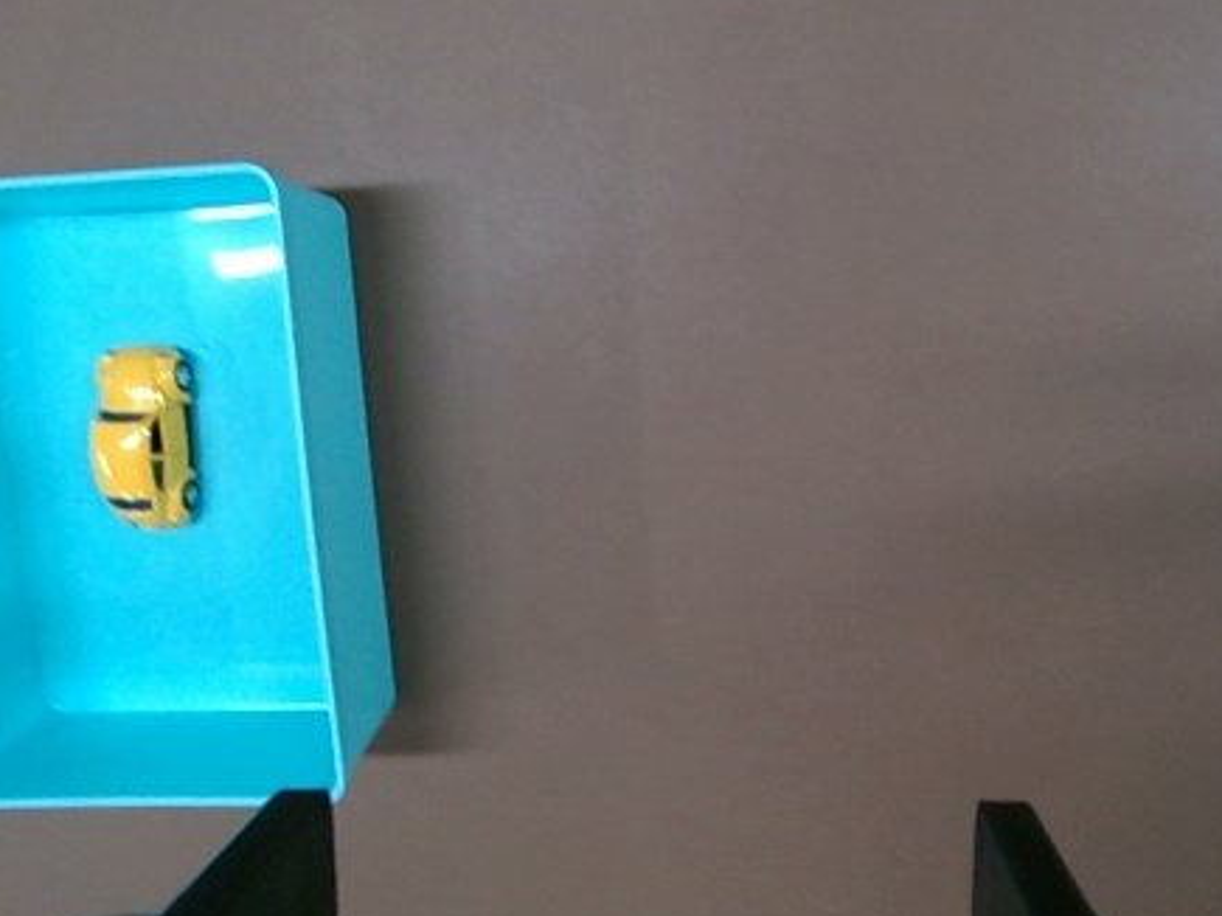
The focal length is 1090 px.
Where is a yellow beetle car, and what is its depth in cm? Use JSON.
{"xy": [144, 467], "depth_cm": 60.3}
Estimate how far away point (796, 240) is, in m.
0.593
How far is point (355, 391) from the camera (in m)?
0.604
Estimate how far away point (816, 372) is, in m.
0.604
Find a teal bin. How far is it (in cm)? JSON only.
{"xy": [77, 656], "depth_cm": 66.5}
